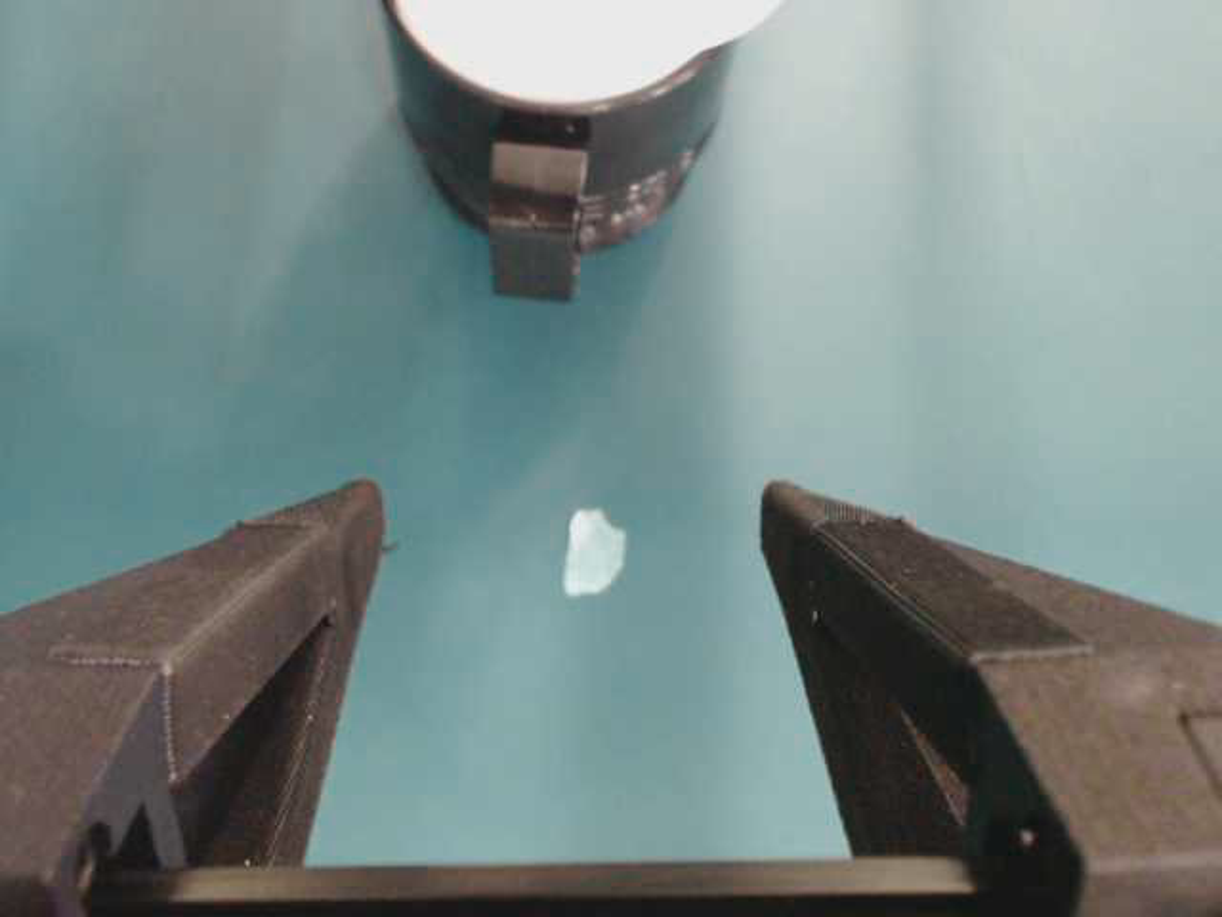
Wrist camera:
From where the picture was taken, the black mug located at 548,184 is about 0.20 m away.
